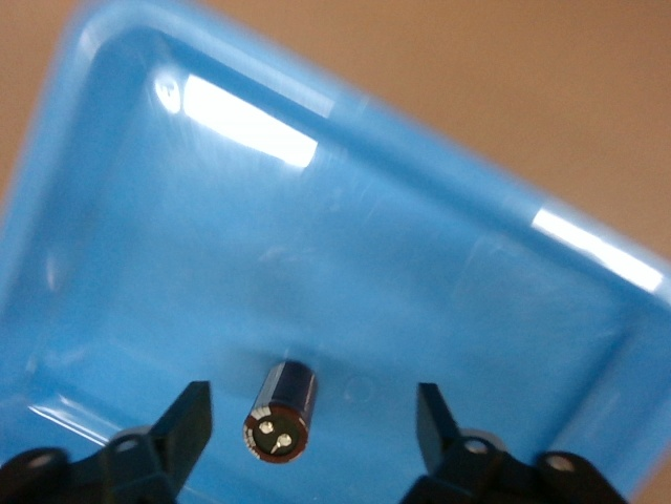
Q1. how wide would u say the capacitor is
Round it.
A1. 0.03 metres

Q2. What is the longest measurement of the capacitor? Round it.
A2. 0.05 metres

Q3. Nearer to camera: the blue tray, or the capacitor?
A3. The capacitor

